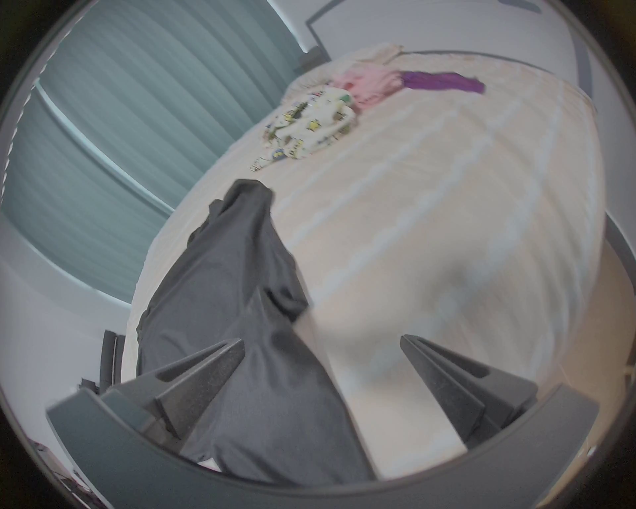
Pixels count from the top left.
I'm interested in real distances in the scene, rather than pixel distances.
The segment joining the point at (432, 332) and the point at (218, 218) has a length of 35.1 centimetres.
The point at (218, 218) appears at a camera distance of 29.3 centimetres.
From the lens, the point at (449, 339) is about 8.6 centimetres away.
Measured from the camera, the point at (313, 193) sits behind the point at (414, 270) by 10.6 centimetres.
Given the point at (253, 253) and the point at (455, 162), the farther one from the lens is the point at (253, 253).
